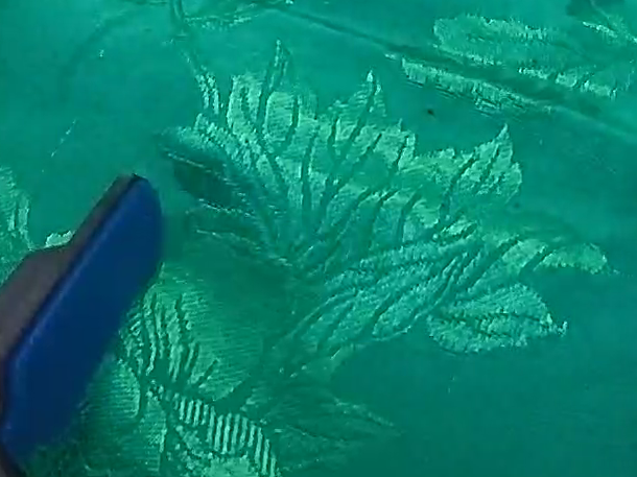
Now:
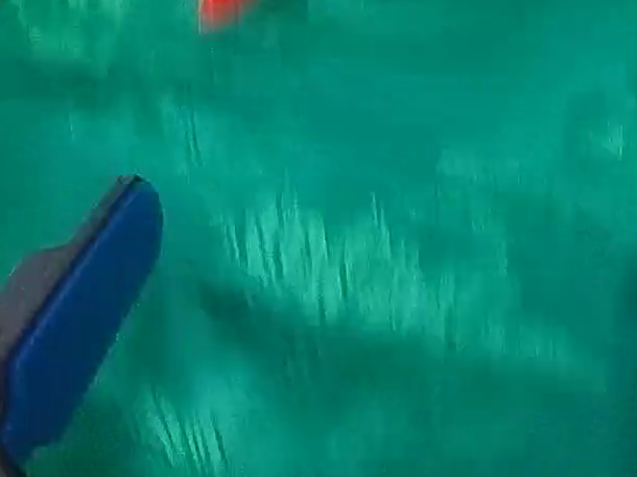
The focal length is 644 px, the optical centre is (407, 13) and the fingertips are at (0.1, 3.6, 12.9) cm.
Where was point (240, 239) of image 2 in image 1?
[225, 109]
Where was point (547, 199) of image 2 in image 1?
[549, 81]
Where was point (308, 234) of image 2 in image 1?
[297, 106]
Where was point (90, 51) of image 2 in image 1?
out of view
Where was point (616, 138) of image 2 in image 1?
[619, 26]
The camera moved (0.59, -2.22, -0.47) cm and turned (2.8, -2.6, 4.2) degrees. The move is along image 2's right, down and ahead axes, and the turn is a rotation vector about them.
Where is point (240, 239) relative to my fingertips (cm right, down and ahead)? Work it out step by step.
In image 1: (225, 109)
Lens distortion: too large to triangulate
Depth by eye: about 12.8 cm
Right of the camera: about -3.6 cm
Down from the camera: about 4.8 cm
Offset = (right, down, depth) - fingertips = (-3.6, 4.8, 12.8) - (0.1, 3.6, 12.9) = (-3.7, 1.2, -0.1) cm
Would the fingertips close on that exact spot? maybe
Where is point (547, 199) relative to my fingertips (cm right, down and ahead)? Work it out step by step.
In image 1: (549, 81)
Lens distortion: too large to triangulate
Depth by eye: about 12.8 cm
Right of the camera: about 2.9 cm
Down from the camera: about 3.9 cm
Offset = (right, down, depth) - fingertips = (2.9, 3.9, 12.8) - (0.1, 3.6, 12.9) = (2.8, 0.3, -0.1) cm
Would the fingertips close on that exact spot? maybe
